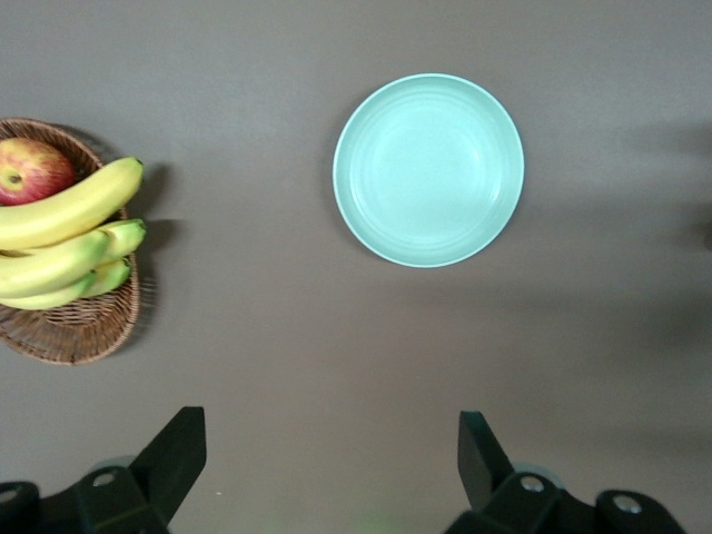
Q: How far off is the mint-green plate at (428,170) from whoever took this picture (m)? Digits only.
A: 0.47
Q: Pixel (471,513) vs pixel (52,324), which is nearer the lens?
A: pixel (471,513)
Q: Pixel (446,51) or pixel (536,389), farther from camera?
A: pixel (536,389)
Q: i need the depth for the wicker basket at (78,335)
In m, please. Digits only.
A: 0.52
Q: Estimate the real-world distance between the wicker basket at (78,335) and the mint-green plate at (428,170). In m, please. Digits only.
A: 0.46
